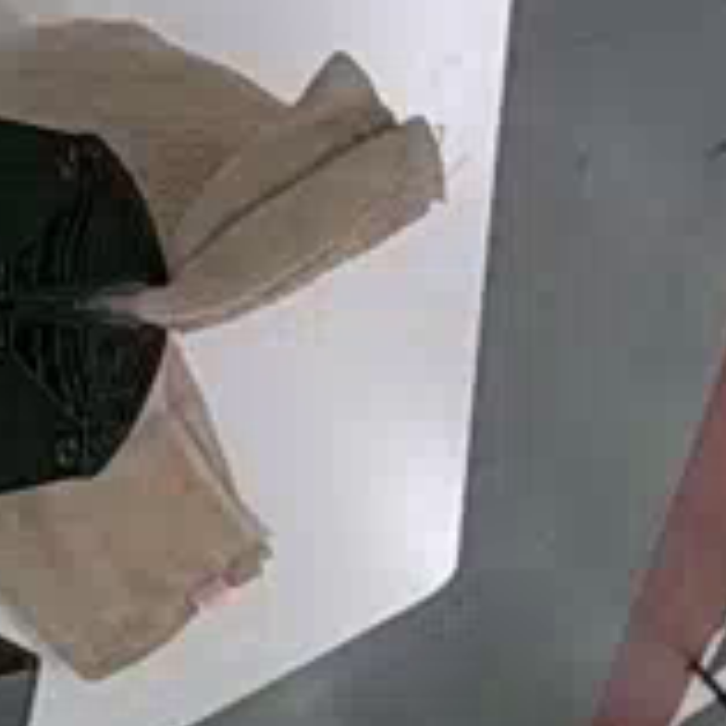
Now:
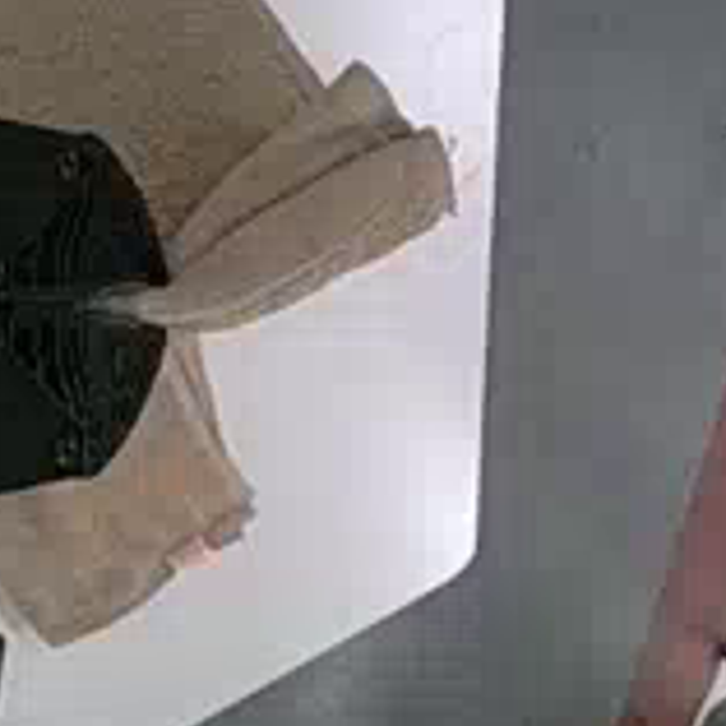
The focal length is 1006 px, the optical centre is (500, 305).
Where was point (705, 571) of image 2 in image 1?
[679, 585]
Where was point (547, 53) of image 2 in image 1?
[541, 69]
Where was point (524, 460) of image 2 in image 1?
[504, 471]
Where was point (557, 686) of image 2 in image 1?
[528, 697]
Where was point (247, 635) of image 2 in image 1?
[228, 647]
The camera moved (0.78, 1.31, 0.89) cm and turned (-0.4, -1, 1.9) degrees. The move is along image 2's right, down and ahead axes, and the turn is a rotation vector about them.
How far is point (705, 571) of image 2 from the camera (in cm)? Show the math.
Same point in image 1: (679, 585)
Lens distortion: small
With the camera's turn undone = (679, 585) rotated by (0.4, 1, -1.9) degrees = (706, 572)
Disparity in x = 706 − 705 = 1 px, too small to triangulate
Depth by eye ≈ 450.6 cm
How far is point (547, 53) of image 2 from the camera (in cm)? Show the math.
Same point in image 1: (541, 69)
Lens distortion: small
With the camera's turn undone = (541, 69) rotated by (0.4, 1, -1.9) degrees = (551, 60)
Disparity in y = 60 − 53 = 7 px, too small to triangulate
Depth by eye ≈ 189.8 cm
